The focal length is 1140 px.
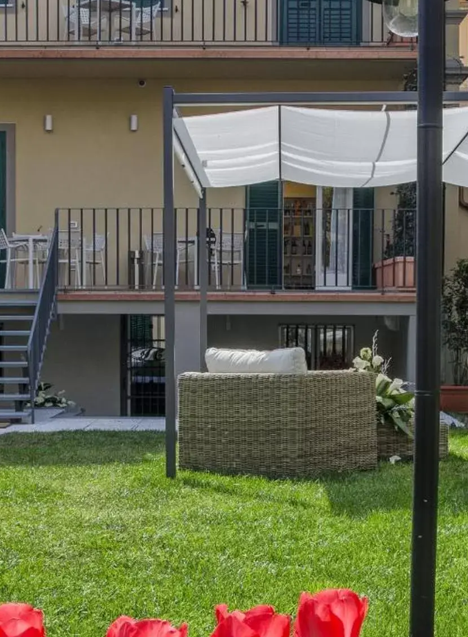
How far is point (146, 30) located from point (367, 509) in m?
10.5

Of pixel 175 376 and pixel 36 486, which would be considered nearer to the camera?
pixel 36 486

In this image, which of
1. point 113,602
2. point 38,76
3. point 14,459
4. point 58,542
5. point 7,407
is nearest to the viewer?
point 113,602

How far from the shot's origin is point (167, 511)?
19.3 ft

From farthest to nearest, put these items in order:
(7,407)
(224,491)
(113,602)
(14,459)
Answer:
(7,407)
(14,459)
(224,491)
(113,602)

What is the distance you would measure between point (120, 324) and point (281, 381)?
7.12 metres

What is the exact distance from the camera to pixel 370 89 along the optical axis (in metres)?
15.0

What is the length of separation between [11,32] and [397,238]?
5.72 metres

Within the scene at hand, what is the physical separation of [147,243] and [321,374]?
7.11 m

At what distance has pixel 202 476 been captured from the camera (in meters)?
7.41

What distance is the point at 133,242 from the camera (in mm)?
14937

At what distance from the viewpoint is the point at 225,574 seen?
421 centimetres

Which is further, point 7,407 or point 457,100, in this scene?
point 7,407

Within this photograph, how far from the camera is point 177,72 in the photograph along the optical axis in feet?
48.9

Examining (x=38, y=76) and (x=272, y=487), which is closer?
(x=272, y=487)

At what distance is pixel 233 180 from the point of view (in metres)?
10.8

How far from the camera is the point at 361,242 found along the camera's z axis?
49.0 feet

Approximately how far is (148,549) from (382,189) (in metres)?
11.1

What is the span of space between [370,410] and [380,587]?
414 centimetres

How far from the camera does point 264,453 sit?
7718 millimetres

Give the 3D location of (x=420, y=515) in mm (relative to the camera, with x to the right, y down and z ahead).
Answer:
(469, 496, 2827)

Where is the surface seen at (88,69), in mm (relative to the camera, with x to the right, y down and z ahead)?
(-1849, -3160, 14805)

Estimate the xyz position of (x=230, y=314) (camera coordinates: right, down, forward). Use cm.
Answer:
(-4, -4, 1319)
